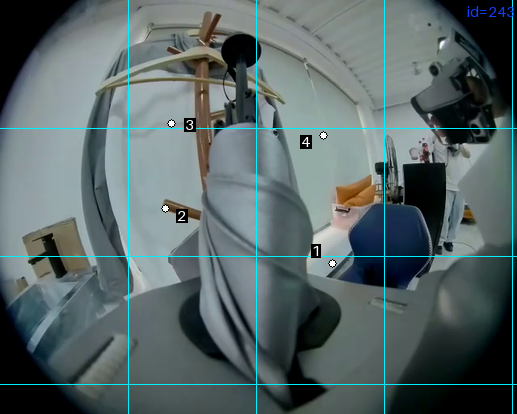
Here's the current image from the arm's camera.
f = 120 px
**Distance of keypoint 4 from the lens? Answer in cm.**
110.1

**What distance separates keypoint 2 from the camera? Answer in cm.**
16.1

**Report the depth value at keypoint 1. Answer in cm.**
102.8

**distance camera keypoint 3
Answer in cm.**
19.9

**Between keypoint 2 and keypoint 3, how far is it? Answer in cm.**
19.2

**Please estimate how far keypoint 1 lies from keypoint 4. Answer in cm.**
131.7

